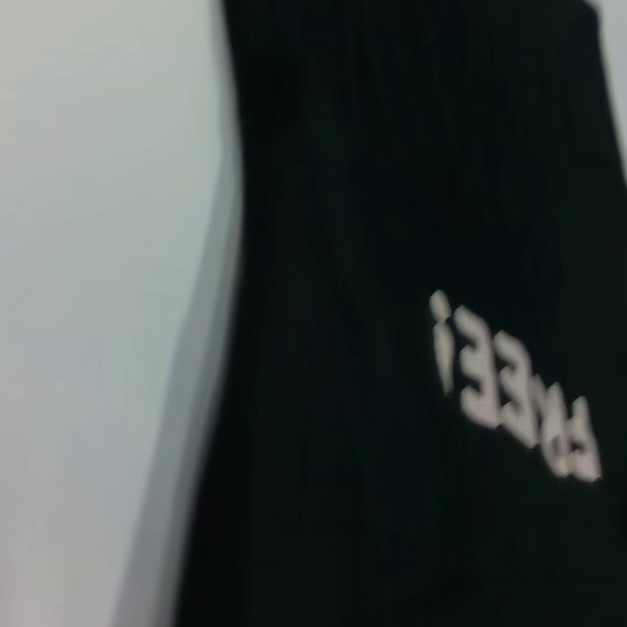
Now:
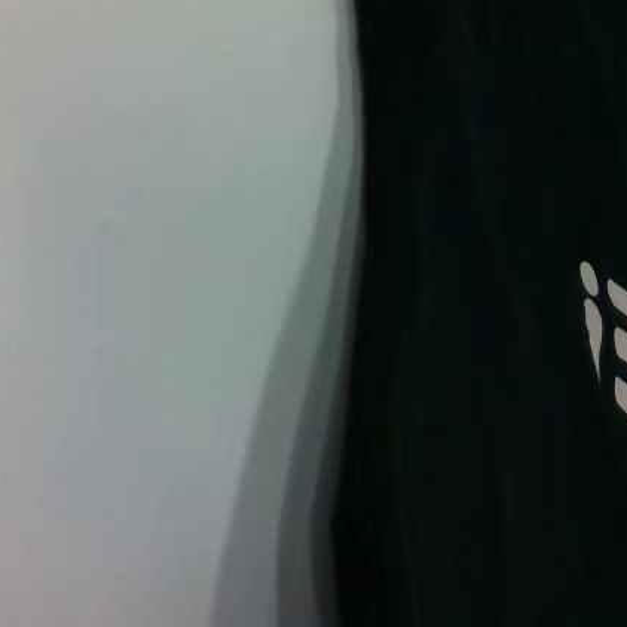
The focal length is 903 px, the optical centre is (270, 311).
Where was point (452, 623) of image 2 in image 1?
[311, 576]
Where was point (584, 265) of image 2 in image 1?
[437, 293]
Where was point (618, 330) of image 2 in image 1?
[467, 349]
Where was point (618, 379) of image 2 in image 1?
[465, 390]
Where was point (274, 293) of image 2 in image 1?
[166, 313]
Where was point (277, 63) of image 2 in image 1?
[169, 129]
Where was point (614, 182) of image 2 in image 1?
[465, 225]
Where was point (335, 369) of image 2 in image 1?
[216, 374]
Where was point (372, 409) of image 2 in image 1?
[246, 406]
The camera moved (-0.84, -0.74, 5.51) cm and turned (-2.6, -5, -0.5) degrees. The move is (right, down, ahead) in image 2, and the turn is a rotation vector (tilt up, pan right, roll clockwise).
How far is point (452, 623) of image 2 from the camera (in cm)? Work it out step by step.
In image 1: (311, 576)
Lens distortion: small
Without the rotation = (311, 576) rotated by (2.6, 5, 0.5) degrees = (387, 535)
Parallax in y = 535 - 623 = -88 px
Pixels from centre = 535 - 311 = 224 px
Depth = (focal length * move down - pixels from centre * move ahead) / parallax = (903 * (-0.74) - 224 * 5.51) / (-88) = (-668.22 - 1234.24) / (-88) = -1902.46 / (-88) = 21.6 cm
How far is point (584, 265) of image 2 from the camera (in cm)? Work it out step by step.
In image 1: (437, 293)
Lens distortion: small
Without the rotation = (437, 293) rotated by (2.6, 5, 0.5) degrees = (521, 253)
Parallax in x = 521 - 584 = -63 px
Pixels from centre = 521 - 270 = 251 px
Depth = (focal length * move right - pixels from centre * move ahead) / parallax = (903 * (-0.84) - 251 * 5.51) / (-63) = (-758.52 - 1383.01) / (-63) = -2141.53 / (-63) = 34.0 cm
